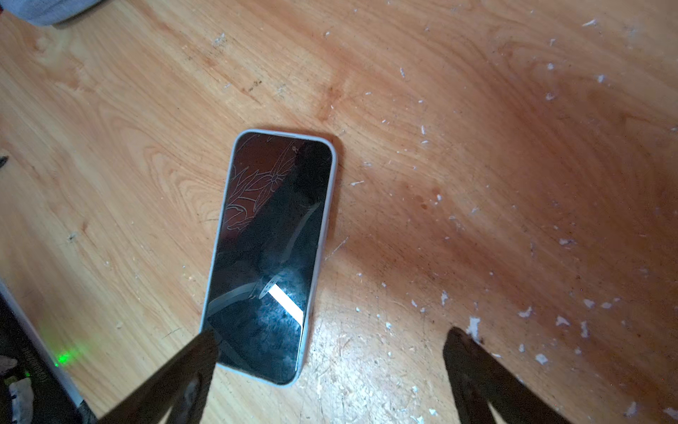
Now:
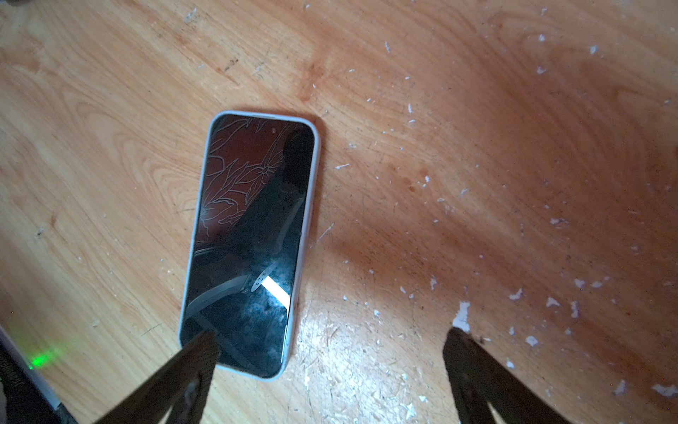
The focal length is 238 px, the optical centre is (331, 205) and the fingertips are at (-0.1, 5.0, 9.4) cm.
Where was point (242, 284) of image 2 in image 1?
[251, 290]
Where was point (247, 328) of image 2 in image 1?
[263, 335]
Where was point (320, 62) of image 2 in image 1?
[338, 85]
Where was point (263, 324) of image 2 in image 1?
[279, 332]
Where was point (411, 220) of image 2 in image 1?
[423, 236]
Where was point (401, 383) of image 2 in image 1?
[411, 395]
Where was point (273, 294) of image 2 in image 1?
[289, 303]
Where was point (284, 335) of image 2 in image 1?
[298, 343]
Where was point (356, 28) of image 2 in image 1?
[373, 54]
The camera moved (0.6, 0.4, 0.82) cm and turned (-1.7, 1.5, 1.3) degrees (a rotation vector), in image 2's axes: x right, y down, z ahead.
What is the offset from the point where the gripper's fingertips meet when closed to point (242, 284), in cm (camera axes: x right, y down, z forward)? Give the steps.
In image 1: (251, 290)
Lens distortion: small
Corrected for the turn = (251, 290) rotated by (1.7, -1.5, -1.3) degrees = (247, 285)
Parallax in x = 247 - 242 = 5 px, too small to triangulate
Depth by eye: about 14.7 cm
Right of the camera: about -5.5 cm
Down from the camera: about 4.6 cm
Offset = (right, down, depth) - fingertips = (-5.5, 4.6, 14.7) - (-0.1, 5.0, 9.4) = (-5.4, -0.4, 5.3) cm
Would closing now pinch that exact spot? no
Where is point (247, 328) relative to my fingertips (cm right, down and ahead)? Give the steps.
In image 1: (263, 335)
Lens distortion: small
Corrected for the turn = (263, 335) rotated by (1.7, -1.5, -1.3) degrees = (260, 328)
Parallax in x = 260 - 247 = 13 px
Pixels from centre = 260 - 331 = -71 px
Depth = (focal length * move right - pixels from centre * move ahead) / parallax = (238 * 0.6 - (-71) * 0.82) / 13 = (142.8 - (-58.22)) / 13 = 201.02 / 13 = 15.5 cm
Right of the camera: about -5.5 cm
Down from the camera: about 7.5 cm
Offset = (right, down, depth) - fingertips = (-5.5, 7.5, 15.5) - (-0.1, 5.0, 9.4) = (-5.4, 2.5, 6.1) cm
Would closing now pinch that exact spot? no
